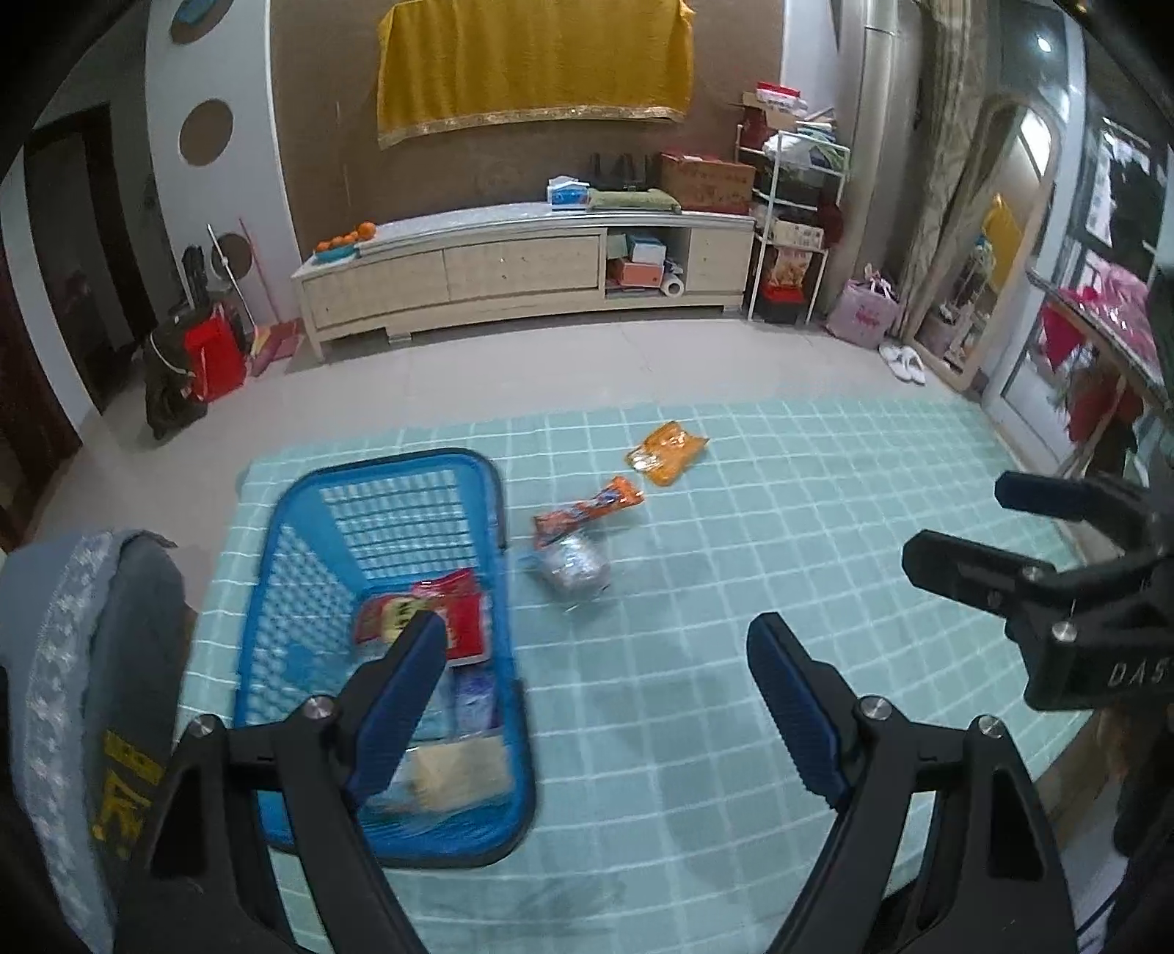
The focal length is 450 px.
the orange packet at (666, 452) measured width: 56mm
